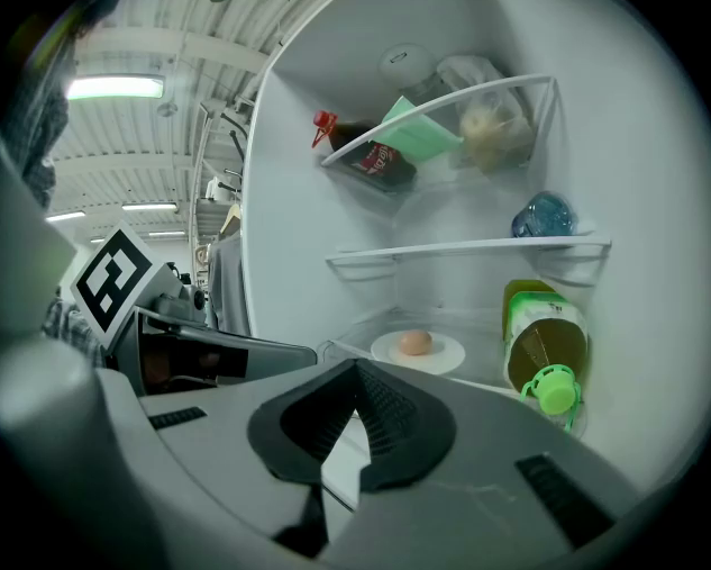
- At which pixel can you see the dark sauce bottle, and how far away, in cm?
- <366, 153>, 28.3 cm
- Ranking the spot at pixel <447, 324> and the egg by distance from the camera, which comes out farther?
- the spot at pixel <447, 324>
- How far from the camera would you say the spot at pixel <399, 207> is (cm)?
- around 48.8 cm
